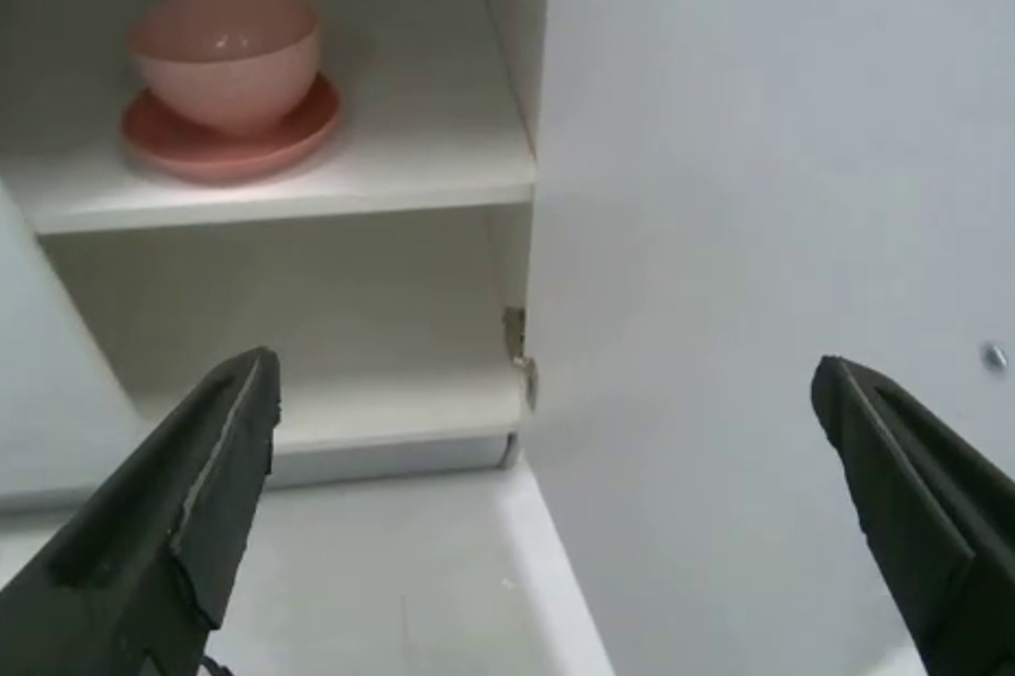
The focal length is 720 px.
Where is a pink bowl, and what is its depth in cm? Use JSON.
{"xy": [222, 79], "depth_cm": 51.4}
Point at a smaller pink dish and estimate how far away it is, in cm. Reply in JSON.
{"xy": [206, 156], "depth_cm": 53.3}
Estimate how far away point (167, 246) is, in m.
0.907
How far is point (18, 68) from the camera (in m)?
0.632
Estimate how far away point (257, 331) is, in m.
0.825
